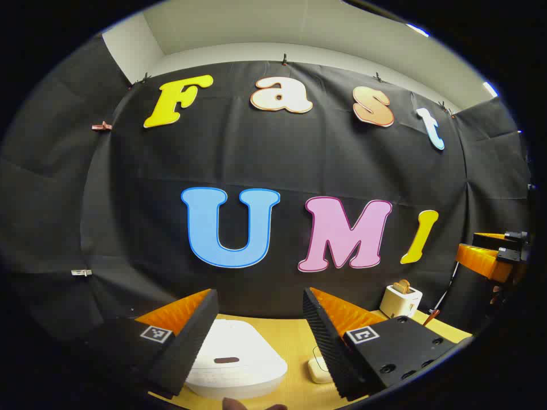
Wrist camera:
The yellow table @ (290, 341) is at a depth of 51.0 centimetres.
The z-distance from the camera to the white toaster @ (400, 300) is 52.2 centimetres.
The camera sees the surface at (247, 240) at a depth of 59.6 centimetres.
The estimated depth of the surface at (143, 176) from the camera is 56.1 centimetres.
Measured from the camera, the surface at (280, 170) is 59.4 centimetres away.
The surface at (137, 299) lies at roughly 54.1 centimetres from the camera.
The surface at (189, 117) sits 58.6 centimetres from the camera.
